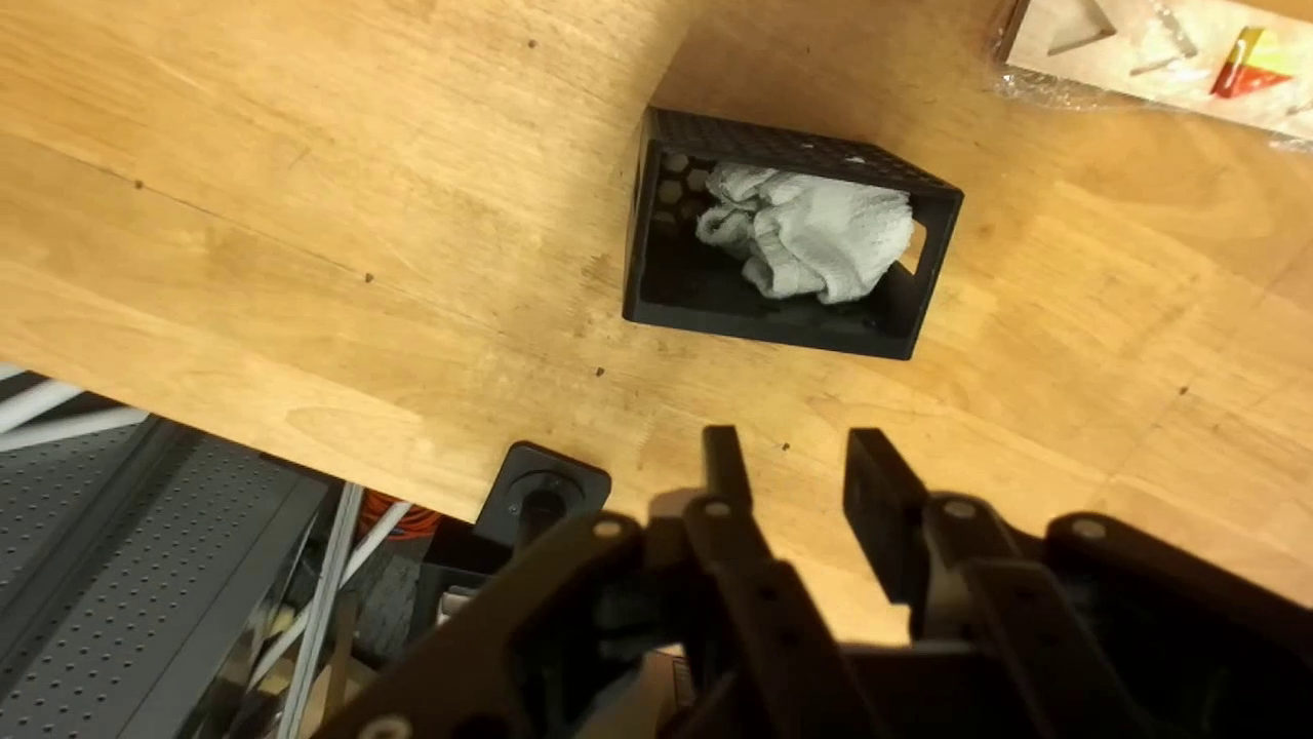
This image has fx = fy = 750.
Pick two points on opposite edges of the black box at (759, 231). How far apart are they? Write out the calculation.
Real size ~ 13.8 cm
Edges: (631, 212), (941, 260)
Size in pixels = sqrt((941 - 631)**2 + (260 - 212)**2) = 314 px
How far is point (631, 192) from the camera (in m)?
0.440
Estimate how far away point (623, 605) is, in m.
0.116
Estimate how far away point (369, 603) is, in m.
1.708
